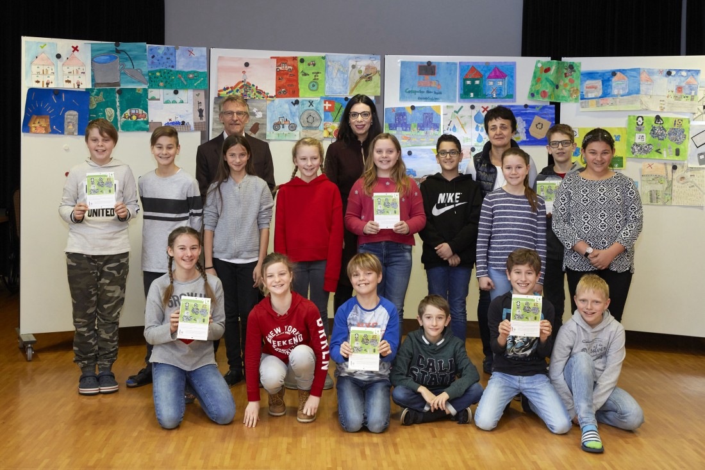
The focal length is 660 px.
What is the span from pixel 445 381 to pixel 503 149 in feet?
5.15

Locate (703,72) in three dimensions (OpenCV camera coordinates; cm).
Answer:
(249, -116, 471)

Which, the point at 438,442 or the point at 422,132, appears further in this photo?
the point at 422,132

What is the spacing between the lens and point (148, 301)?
11.1 ft

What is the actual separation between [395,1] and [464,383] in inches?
179

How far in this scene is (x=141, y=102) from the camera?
466cm

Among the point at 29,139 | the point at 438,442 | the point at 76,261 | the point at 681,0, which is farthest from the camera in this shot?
the point at 681,0

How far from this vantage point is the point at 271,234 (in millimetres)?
5043

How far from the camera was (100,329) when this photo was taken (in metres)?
3.75

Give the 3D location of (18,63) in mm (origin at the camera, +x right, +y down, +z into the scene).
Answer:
(-3251, -1665, 6453)

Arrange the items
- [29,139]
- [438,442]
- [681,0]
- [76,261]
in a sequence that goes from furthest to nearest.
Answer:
[681,0]
[29,139]
[76,261]
[438,442]

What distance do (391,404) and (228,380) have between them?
0.97 metres

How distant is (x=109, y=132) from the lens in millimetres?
3711

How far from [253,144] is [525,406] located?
7.39 feet

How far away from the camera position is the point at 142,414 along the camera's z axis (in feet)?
11.0

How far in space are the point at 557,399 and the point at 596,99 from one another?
2524mm

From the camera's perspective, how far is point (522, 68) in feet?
16.3

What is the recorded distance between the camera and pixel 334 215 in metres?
3.79

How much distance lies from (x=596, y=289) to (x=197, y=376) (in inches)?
80.0

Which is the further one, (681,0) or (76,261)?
(681,0)

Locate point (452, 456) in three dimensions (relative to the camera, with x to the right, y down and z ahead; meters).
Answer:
(0.43, 0.96, 2.89)

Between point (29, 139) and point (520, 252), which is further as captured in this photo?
point (29, 139)

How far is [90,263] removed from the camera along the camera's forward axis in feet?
12.1
